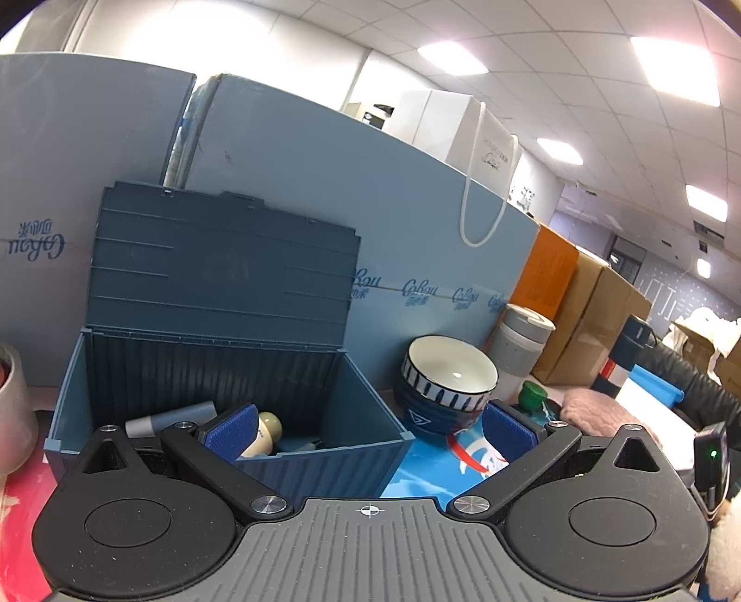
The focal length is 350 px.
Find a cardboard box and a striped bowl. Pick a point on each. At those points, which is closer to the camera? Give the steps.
Cardboard box: at (598, 302), depth ≈ 58.9 cm
Striped bowl: at (443, 368), depth ≈ 36.8 cm
Depths: 36.8 < 58.9
Closer to the camera: striped bowl
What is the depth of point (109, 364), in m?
0.19
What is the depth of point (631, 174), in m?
3.19
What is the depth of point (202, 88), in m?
0.17
